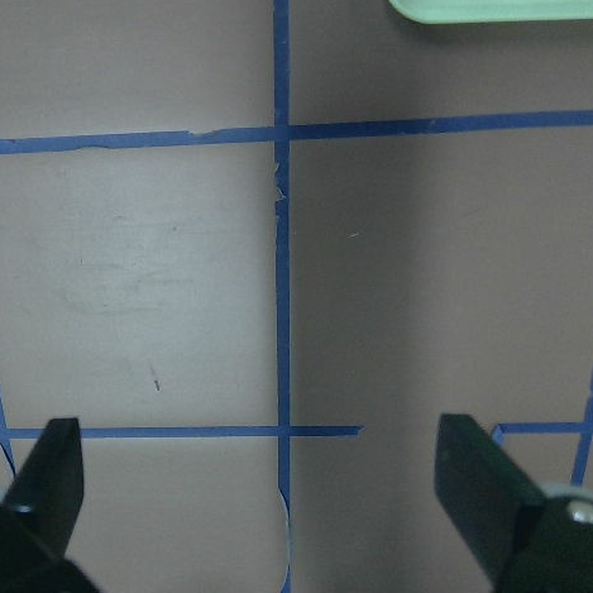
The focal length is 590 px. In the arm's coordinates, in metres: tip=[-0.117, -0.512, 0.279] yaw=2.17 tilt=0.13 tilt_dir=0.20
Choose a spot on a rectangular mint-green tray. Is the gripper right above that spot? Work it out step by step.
Rectangular mint-green tray: at (425, 10)
Where the gripper would land: (259, 216)
Error right in the picture ≈ 0.103 m
Error up in the picture ≈ 0.132 m
Picture right, in the arm's axes = (cos(yaw), sin(yaw)) = (cos(2.17), sin(2.17)) = (-0.564, 0.826)
Picture up, in the arm's axes = (-sin(yaw), cos(yaw)) = (-0.826, -0.564)
Move = error right × picture right + error up × picture up = 0.103 × (-0.564, 0.826) + 0.132 × (-0.826, -0.564) = (-0.167, 0.011) m
Target = tip + move = (-0.117, -0.512) + (-0.167, 0.011) = (-0.284, -0.501) m
Length of the move = √((-0.167)² + 0.011²) = 0.167 m
Lined up (within 0.02 m)? 0.167 ≥ 0.02, so no
